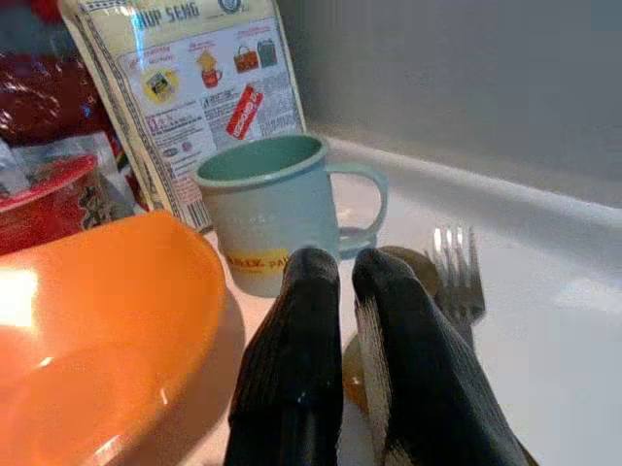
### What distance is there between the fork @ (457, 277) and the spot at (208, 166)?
16.3 centimetres.

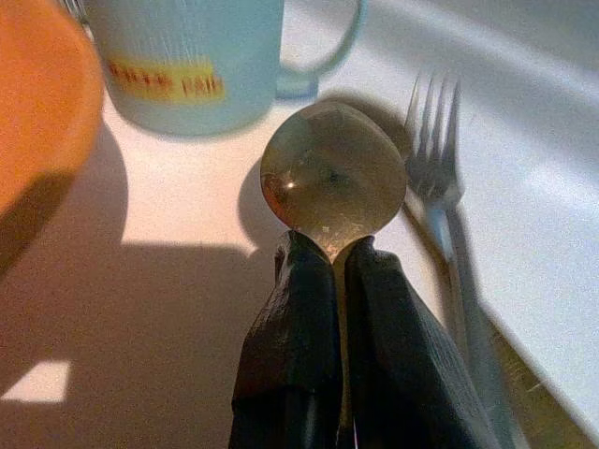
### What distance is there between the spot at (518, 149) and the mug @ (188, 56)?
14.8 centimetres.

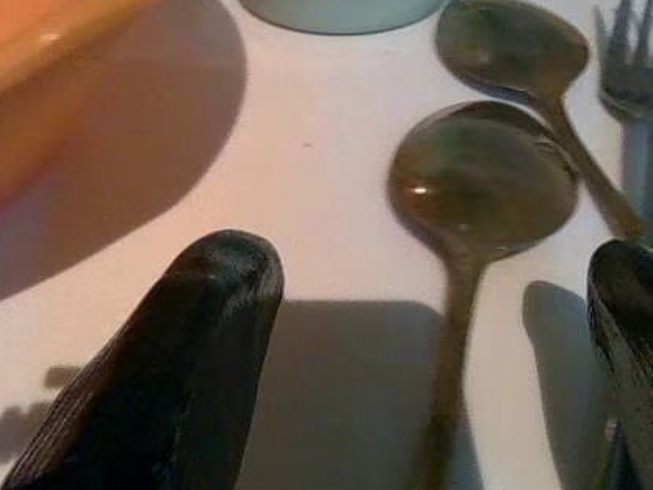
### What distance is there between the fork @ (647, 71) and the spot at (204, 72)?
12.6 centimetres.

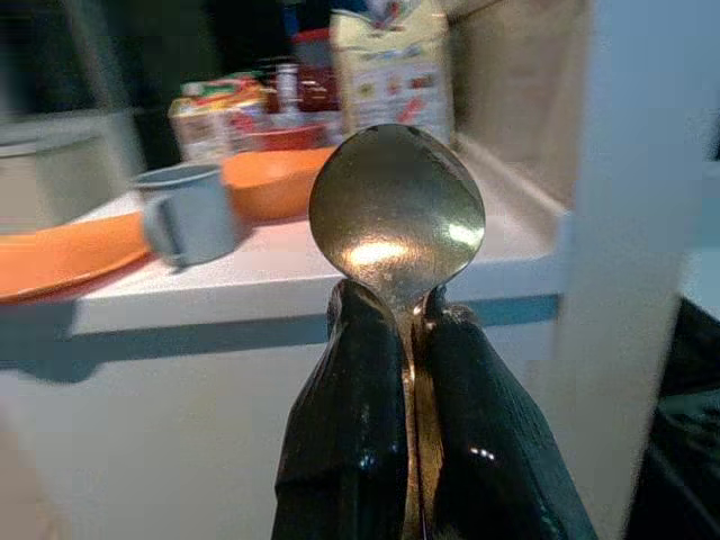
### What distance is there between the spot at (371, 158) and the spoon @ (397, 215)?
1.9 centimetres.

